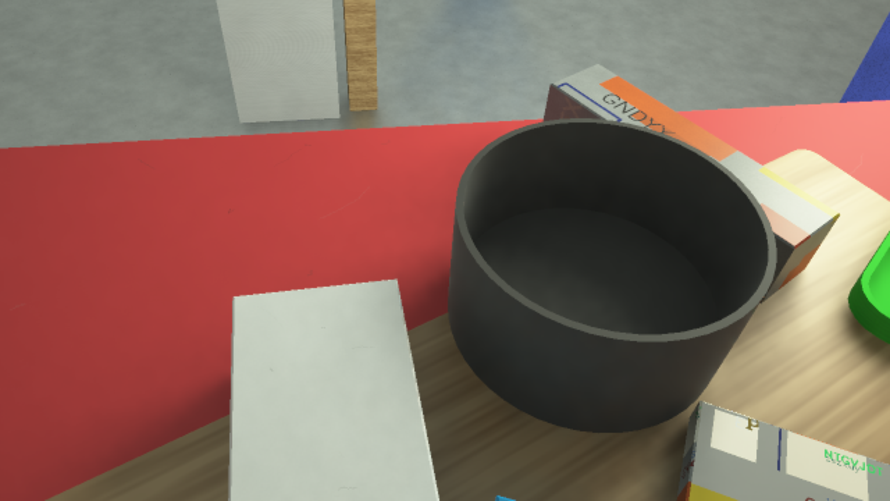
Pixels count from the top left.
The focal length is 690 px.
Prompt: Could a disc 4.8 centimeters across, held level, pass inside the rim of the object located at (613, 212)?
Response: yes

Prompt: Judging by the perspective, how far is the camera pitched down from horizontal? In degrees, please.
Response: 46

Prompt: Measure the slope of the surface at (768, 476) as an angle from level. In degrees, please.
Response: 0

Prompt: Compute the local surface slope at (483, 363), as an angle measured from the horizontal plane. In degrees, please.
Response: 89

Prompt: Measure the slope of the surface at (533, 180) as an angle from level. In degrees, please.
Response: 89

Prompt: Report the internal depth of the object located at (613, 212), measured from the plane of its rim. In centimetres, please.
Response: 4.7

